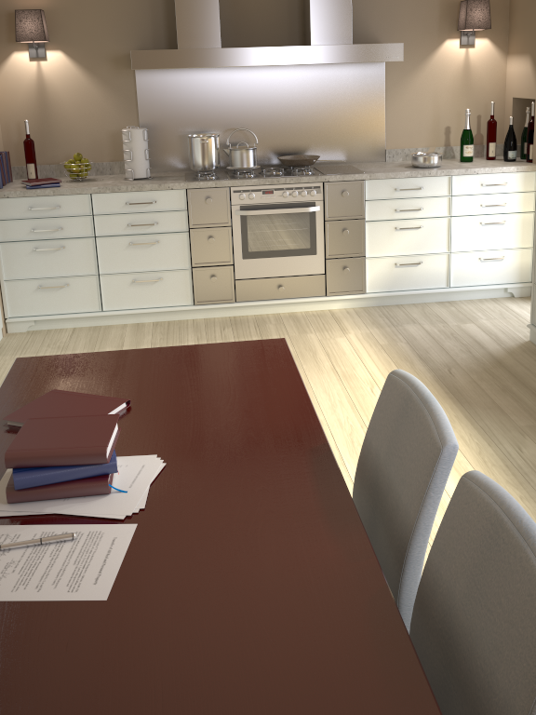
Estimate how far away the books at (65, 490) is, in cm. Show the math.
Edge pixels: (6, 491), (110, 488)
True span: about 19.9 cm
Span in pixels = sqrt((110 - 6)^2 + (491 - 488)^2) = 104 px
Focal length: about 820 px
Depth = focal length * true span / span in pixels = 820 * 19.9 / 104 = 156.9 cm
